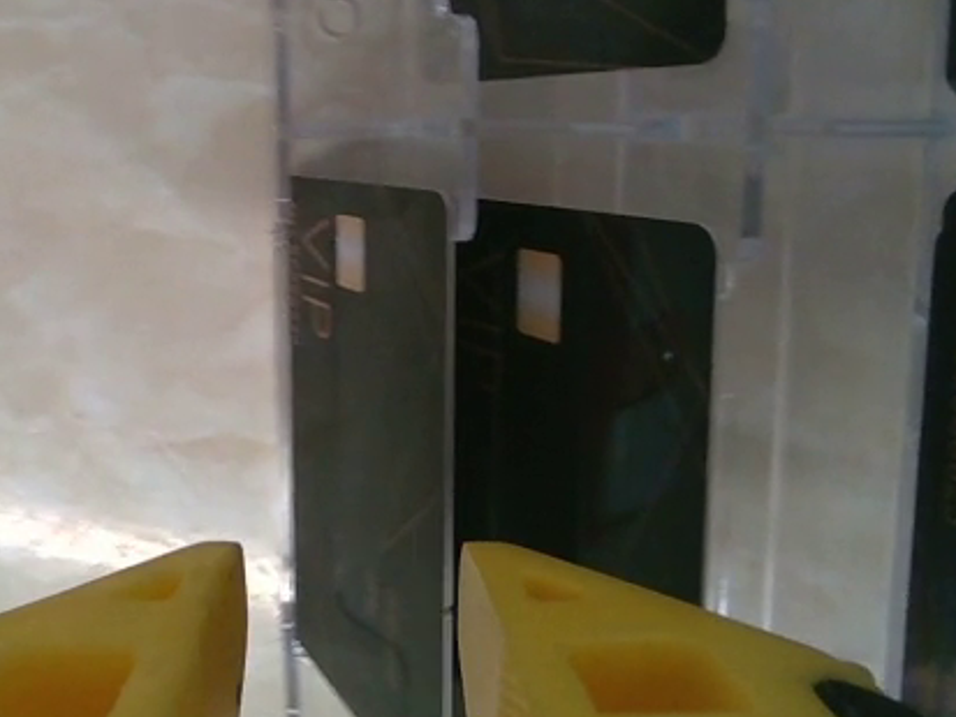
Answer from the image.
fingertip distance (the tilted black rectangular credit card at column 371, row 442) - 4cm
